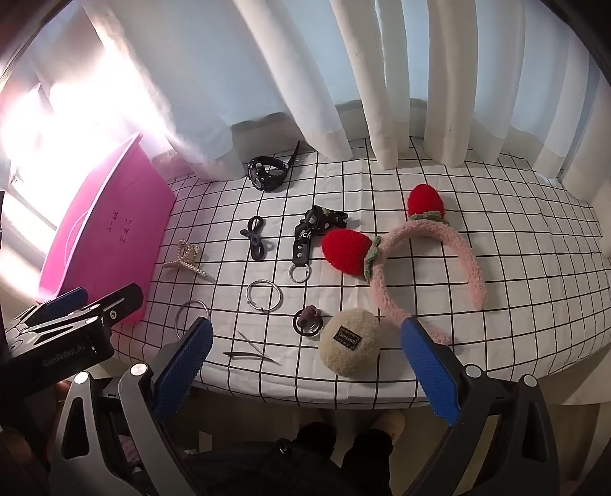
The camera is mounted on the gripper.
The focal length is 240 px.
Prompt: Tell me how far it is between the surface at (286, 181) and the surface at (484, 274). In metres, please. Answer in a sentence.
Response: The surface at (484, 274) lies at a distance from the surface at (286, 181) of about 0.352 meters.

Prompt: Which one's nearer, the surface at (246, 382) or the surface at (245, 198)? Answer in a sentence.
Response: Between the surface at (245, 198) and the surface at (246, 382), the nearer to the camera turns out to be the surface at (246, 382).

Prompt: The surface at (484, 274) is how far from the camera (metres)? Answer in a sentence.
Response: From the lens, the surface at (484, 274) is about 0.252 meters away.

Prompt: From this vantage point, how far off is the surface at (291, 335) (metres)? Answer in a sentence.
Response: The camera sees the surface at (291, 335) at a depth of 0.282 meters.

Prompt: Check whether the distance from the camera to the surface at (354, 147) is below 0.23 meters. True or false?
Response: False

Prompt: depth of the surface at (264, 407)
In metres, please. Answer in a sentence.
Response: From the lens, the surface at (264, 407) is about 0.902 meters away.

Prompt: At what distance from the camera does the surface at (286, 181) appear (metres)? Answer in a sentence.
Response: The depth of the surface at (286, 181) is 0.403 meters.

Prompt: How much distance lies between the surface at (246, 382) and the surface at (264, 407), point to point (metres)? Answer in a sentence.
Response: The actual distance between the surface at (246, 382) and the surface at (264, 407) is close to 0.822 meters.

